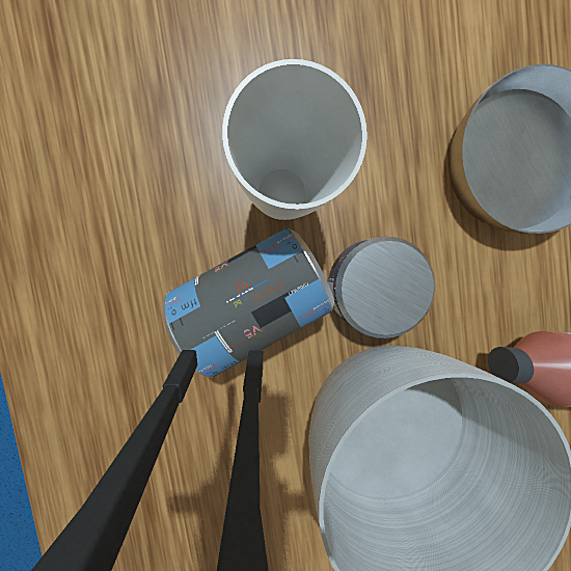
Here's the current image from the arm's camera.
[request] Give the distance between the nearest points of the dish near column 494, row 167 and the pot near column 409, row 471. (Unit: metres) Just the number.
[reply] 0.122
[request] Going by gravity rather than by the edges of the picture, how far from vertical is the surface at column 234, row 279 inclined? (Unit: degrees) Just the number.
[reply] 54
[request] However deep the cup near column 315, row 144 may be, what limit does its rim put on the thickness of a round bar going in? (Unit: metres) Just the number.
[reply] 0.067
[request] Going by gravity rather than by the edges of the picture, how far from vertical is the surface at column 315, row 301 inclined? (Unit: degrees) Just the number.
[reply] 61
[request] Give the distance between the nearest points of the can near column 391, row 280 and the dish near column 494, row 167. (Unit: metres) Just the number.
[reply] 0.064
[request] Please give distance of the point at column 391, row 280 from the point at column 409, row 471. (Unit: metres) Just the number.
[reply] 0.195
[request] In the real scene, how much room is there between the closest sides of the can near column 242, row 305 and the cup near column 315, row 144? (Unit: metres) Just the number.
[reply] 0.006
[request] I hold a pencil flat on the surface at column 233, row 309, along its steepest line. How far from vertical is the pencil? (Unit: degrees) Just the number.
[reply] 83
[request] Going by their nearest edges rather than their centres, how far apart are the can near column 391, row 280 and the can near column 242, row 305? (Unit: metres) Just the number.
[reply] 0.006
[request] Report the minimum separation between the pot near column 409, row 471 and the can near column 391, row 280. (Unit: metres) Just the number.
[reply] 0.010
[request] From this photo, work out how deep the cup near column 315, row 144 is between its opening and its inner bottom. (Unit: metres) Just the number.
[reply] 0.107
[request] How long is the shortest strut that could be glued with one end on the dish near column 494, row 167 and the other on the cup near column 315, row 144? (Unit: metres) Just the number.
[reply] 0.122
